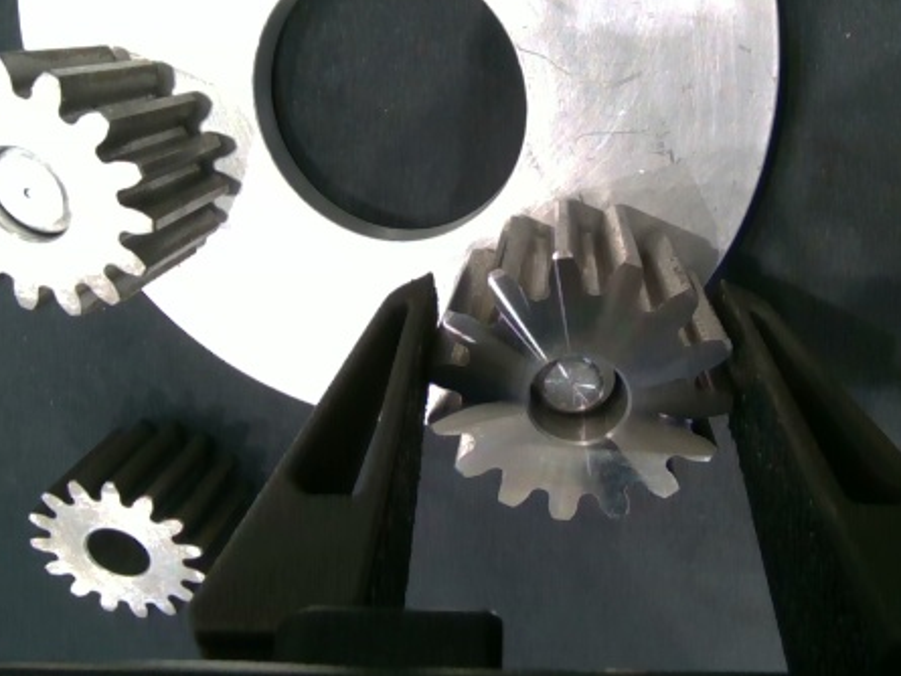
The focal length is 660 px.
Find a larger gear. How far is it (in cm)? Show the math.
Position in the image: (61, 150)
Opposite edges: (54, 52), (71, 313)
Span in the image = √((71 − 54)² + (313 − 52)²) = 262 px
True span ≈ 4.2 cm
Depth = focal length × true span / span in the image = 660 × 4.2 / 262 = 10.6 cm
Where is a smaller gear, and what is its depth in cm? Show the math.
Position in the image: (134, 541)
Opposite edges: (88, 593), (185, 434)
Span in the image = √((185 − 88)² + (593 − 434)²) = 186 px
True span ≈ 4.4 cm
Depth = focal length × true span / span in the image = 660 × 4.4 / 186 = 15.6 cm
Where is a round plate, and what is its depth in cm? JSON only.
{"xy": [642, 31], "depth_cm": 11.0}
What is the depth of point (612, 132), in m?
0.12
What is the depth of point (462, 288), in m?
0.11
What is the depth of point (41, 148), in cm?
10.0
